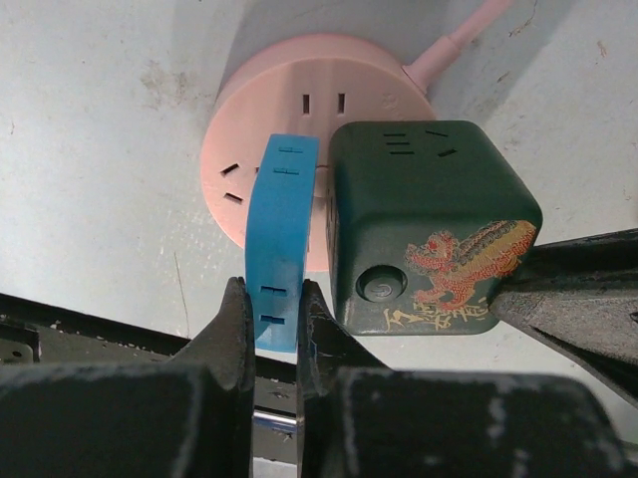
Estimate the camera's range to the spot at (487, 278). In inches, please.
5.2
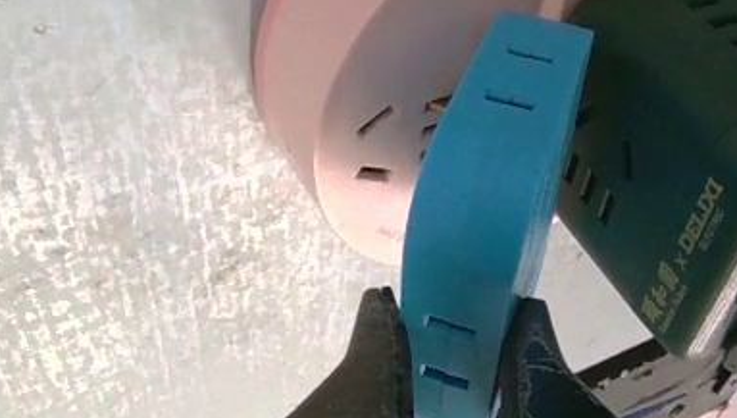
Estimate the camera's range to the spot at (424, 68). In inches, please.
5.7
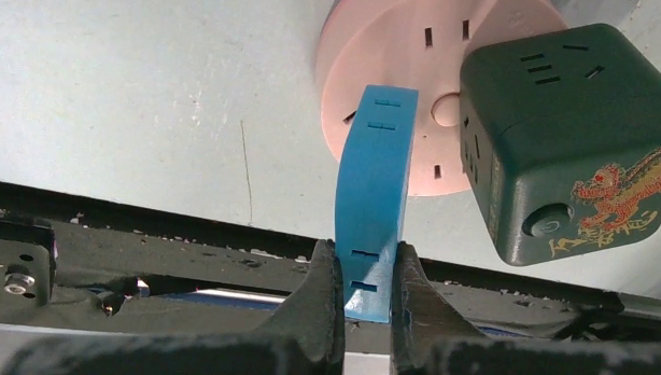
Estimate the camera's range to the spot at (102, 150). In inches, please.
8.6
